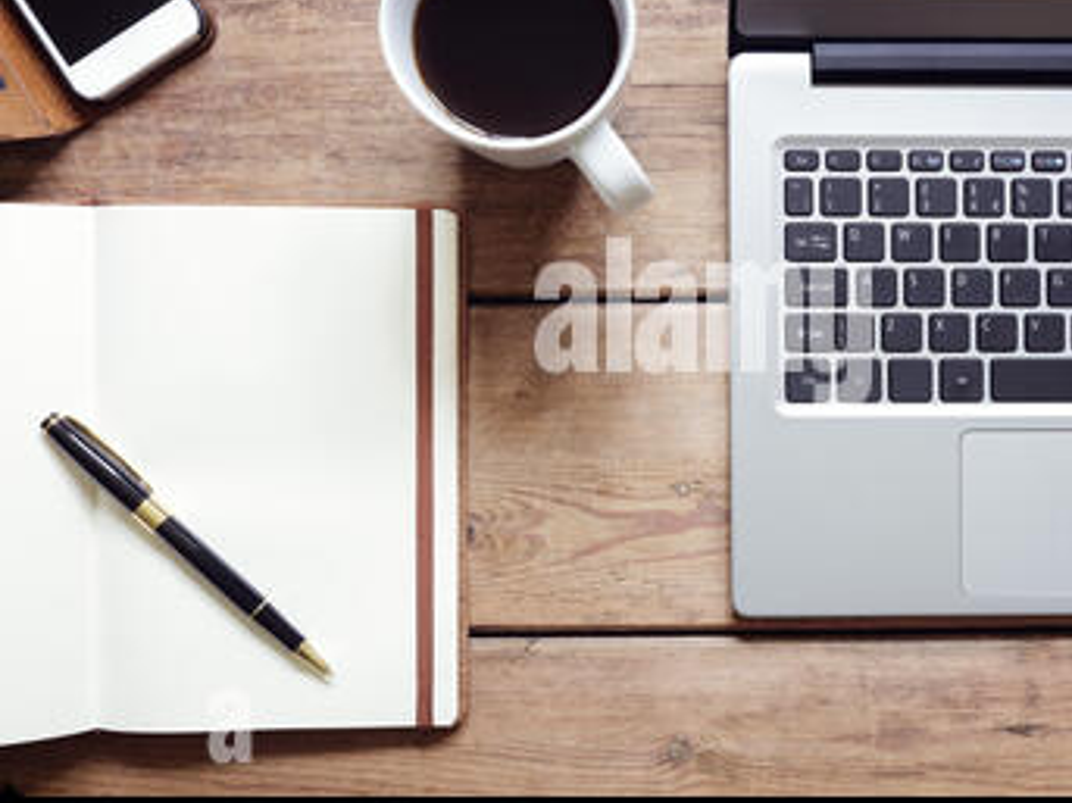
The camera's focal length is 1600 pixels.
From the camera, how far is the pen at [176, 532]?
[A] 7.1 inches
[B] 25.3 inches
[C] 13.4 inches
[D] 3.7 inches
B
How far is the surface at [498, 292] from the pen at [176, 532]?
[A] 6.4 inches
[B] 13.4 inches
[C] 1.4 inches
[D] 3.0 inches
A
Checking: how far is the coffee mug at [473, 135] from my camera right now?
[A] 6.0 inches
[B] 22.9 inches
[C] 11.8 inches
B
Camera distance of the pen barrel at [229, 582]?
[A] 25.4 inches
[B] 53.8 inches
A
